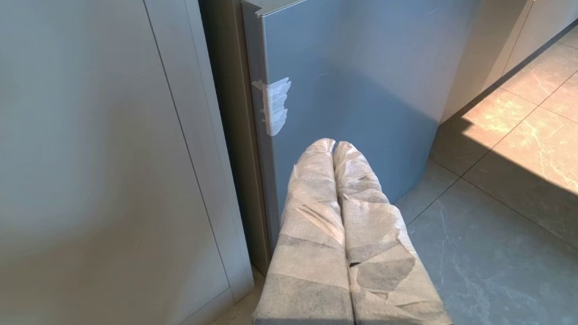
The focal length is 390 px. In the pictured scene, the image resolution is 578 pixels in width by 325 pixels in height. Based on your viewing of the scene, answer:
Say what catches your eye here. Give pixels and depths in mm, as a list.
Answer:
- grey bottom panel [357, 69]: 647 mm

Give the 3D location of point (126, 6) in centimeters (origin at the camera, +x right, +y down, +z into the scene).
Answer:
(-16.9, -16.1, 40.9)

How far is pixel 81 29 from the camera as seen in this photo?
15.37 inches

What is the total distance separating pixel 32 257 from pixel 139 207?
14.4 centimetres

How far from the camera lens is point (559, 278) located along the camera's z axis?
1.033m

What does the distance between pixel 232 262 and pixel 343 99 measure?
0.449 meters

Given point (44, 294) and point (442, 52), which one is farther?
point (442, 52)

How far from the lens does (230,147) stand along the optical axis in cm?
68.8

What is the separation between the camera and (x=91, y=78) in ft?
1.391

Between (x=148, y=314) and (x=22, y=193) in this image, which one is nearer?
(x=22, y=193)

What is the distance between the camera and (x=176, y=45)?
0.477 m

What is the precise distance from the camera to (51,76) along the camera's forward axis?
0.395 meters

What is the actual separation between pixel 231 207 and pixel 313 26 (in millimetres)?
378

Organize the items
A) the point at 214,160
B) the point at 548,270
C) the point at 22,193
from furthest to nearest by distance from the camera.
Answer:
the point at 548,270 > the point at 214,160 > the point at 22,193

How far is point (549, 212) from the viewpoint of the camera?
1.188 metres

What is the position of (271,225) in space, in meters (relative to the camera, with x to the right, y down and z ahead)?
(-0.035, 0.126, 0.777)

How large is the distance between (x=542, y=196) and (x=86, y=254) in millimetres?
1307

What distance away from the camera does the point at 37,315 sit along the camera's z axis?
0.554m
